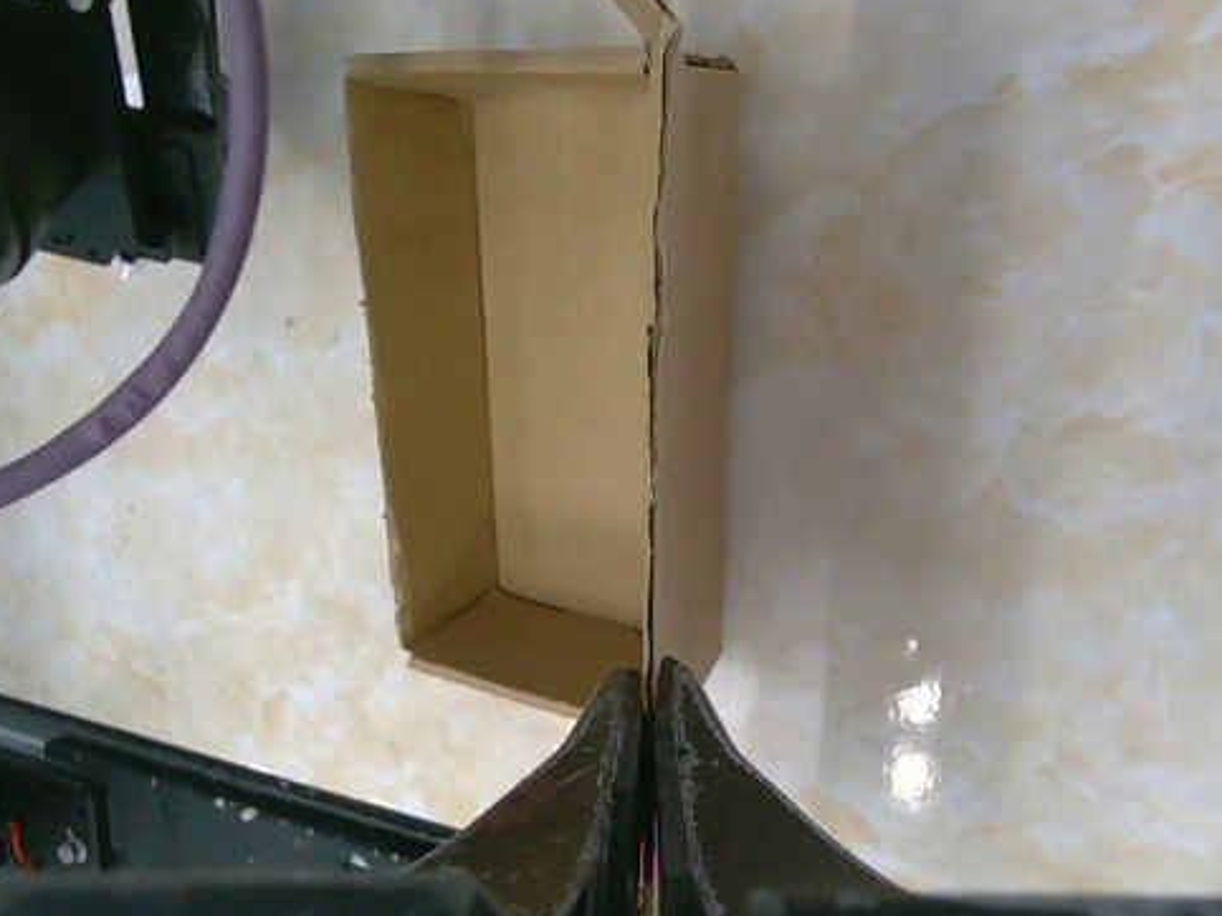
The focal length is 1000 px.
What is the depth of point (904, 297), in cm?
28.7
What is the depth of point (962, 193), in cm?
27.5
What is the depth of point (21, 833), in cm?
51.3
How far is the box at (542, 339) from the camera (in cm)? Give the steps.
Real size ≈ 18.2 cm
Endpoints: (542, 54), (542, 704)
Apparent size = 704 - 54 = 650 px
Depth = focal length * real size / apparent size = 1000 * 18.2 / 650 = 28.0 cm
